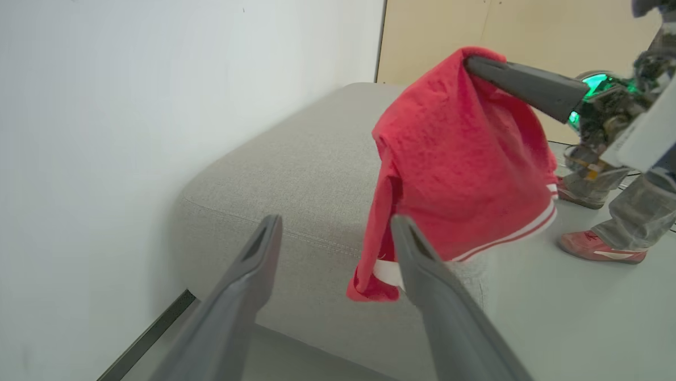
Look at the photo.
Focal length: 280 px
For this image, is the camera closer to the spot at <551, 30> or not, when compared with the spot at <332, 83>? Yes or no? No
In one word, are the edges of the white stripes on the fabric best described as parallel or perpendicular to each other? Parallel
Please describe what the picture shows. A red cloth with white stripes is held up by a dark gripper in front of a grey upholstered surface beside a pale wall, with two dark gripper fingers in the foreground and a person's shoes on the right.
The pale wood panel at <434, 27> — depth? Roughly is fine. 164cm or so.
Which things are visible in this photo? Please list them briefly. Red cloth, gripper fingers, grey padded seat, wall, shoes, floor
